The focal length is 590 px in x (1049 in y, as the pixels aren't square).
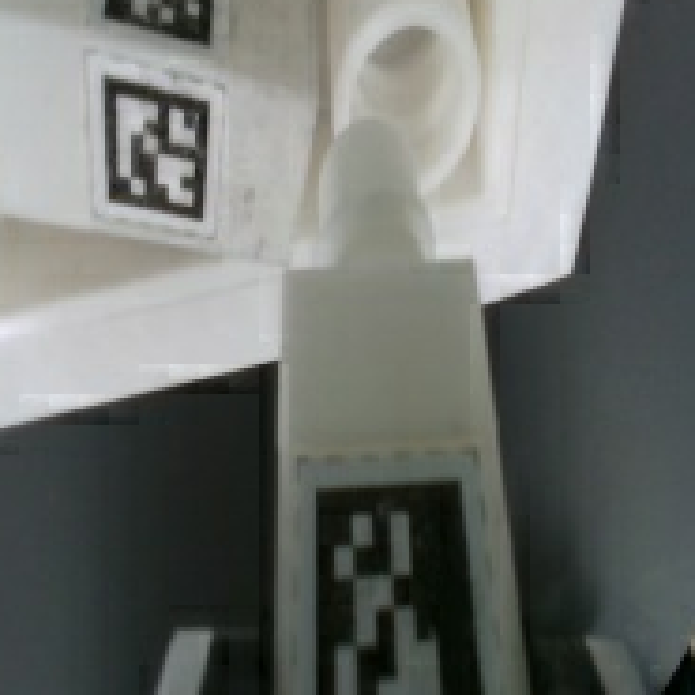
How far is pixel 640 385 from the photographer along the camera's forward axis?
25.0 centimetres

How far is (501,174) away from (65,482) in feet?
0.620

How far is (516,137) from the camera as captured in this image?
0.139 meters

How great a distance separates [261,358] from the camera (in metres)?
0.167

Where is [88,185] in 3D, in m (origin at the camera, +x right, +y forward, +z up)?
(-0.054, 0.126, 0.019)

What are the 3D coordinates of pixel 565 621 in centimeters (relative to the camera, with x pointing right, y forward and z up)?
(13.7, 37.1, -9.7)

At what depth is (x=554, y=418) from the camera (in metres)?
0.255

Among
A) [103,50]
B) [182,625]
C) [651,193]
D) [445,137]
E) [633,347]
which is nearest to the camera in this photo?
[103,50]

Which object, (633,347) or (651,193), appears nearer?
(651,193)

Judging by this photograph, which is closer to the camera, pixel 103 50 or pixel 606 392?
pixel 103 50

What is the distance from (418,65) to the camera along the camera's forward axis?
0.134 meters

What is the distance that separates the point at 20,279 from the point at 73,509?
4.61 inches

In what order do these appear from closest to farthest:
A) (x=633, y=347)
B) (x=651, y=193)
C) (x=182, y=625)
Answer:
(x=651, y=193), (x=633, y=347), (x=182, y=625)

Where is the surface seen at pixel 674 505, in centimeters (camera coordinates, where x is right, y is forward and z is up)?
(17.0, 30.7, -4.6)

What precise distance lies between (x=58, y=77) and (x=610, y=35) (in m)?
0.112

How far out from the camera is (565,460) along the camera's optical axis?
27.3 cm

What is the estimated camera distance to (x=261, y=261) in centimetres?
14.1

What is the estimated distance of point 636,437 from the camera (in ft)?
0.886

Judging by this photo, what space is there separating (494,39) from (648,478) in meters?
0.214

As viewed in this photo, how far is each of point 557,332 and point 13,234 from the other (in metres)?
0.181

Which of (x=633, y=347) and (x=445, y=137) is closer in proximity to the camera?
(x=445, y=137)

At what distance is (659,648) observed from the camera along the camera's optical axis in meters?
0.413

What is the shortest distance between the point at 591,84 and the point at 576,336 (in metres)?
0.105
